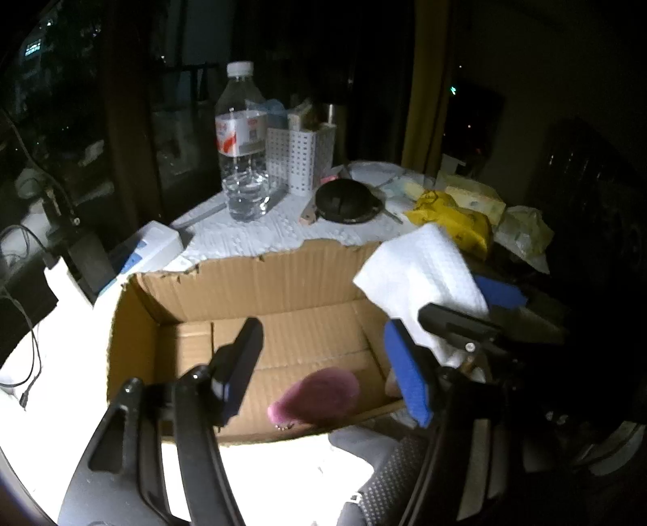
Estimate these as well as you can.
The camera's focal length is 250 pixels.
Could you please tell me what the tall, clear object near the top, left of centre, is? A plastic bottle
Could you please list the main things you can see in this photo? I can see an open cardboard box with a pink object inside, a white cloth, a plastic bottle, a white perforated basket, a round black object, a yellow package, some cables and black gripper parts.
At what distance from the camera does the white perforated basket at (299, 158) appear? 37.5 centimeters.
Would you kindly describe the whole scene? A brightly lit, cluttered tabletop stands out against dark surroundings, with an open cardboard box in the middle holding a pink object. Black gripper parts reach in from the bottom, and a white cloth is at the right side of the box. Behind the box are a bottle, a white basket, a round black item and a yellow package, with cables on the left.
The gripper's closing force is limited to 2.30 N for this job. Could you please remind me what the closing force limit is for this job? The closing force limit for this job is 2.30 N.
